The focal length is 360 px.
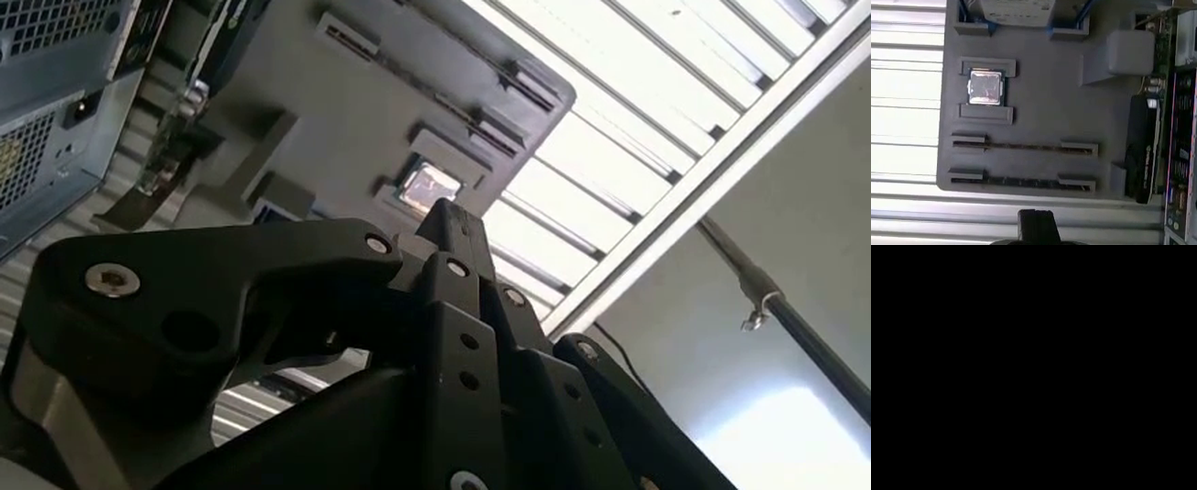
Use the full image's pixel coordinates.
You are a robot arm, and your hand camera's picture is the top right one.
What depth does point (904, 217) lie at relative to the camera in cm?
37.3

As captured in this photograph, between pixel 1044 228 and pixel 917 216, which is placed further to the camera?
pixel 917 216

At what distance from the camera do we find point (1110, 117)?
0.374 meters

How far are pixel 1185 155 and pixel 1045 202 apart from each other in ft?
0.472

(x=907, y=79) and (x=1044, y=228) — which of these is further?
(x=907, y=79)

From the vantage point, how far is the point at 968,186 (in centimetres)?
36.2

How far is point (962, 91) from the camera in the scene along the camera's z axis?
0.359 m

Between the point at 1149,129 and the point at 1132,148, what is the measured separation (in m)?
0.036

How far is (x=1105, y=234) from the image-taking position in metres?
0.387

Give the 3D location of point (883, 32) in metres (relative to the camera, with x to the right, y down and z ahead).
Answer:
(-0.157, -0.093, 0.363)

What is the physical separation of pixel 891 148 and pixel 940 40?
12.3 centimetres

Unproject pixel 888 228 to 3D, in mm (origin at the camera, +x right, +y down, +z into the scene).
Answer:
(-153, 111, 373)

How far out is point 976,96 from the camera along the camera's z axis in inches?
13.87

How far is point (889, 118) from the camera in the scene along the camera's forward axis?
0.367 metres

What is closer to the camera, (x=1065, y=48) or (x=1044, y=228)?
(x=1044, y=228)

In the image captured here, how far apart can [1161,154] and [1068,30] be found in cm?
16.6

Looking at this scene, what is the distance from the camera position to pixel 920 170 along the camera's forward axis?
0.372m

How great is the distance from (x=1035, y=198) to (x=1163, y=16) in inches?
8.39

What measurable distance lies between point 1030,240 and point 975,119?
23.8 cm

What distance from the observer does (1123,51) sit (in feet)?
0.773

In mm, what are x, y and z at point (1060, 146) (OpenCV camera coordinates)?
(26, 23, 361)
